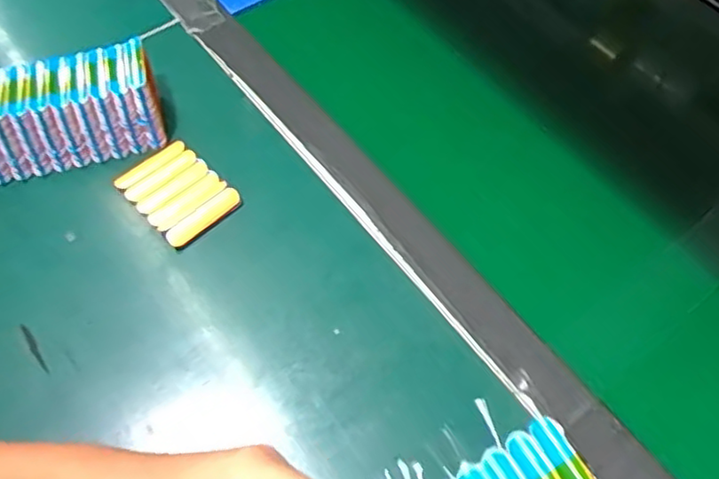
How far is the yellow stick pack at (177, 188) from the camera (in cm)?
50.8
